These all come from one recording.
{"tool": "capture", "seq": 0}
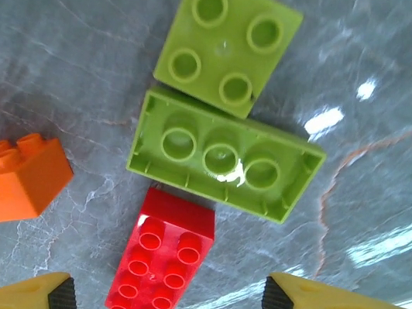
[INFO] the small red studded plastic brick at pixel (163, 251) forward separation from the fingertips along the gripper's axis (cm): 3
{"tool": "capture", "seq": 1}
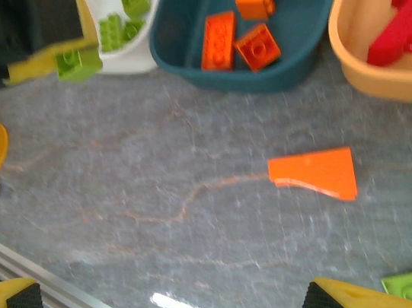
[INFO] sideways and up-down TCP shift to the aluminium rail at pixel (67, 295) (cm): left 14, down 23
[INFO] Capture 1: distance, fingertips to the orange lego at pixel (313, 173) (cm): 19
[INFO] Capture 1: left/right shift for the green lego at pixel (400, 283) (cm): right 17
